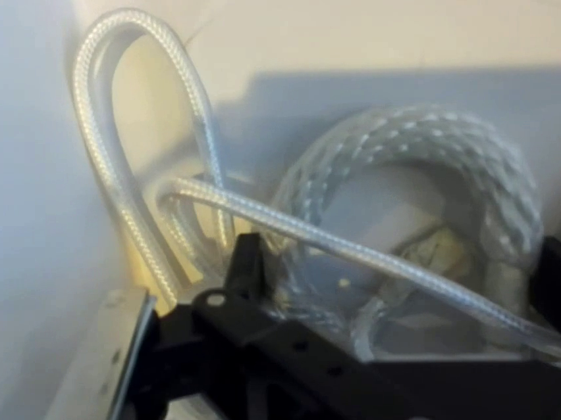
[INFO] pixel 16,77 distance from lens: 15.0 centimetres
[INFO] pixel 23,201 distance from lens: 14.8 centimetres
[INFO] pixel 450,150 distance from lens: 14.0 centimetres
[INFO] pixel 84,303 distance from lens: 16.6 centimetres
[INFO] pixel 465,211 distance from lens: 15.5 centimetres
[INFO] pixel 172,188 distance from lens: 16.5 centimetres
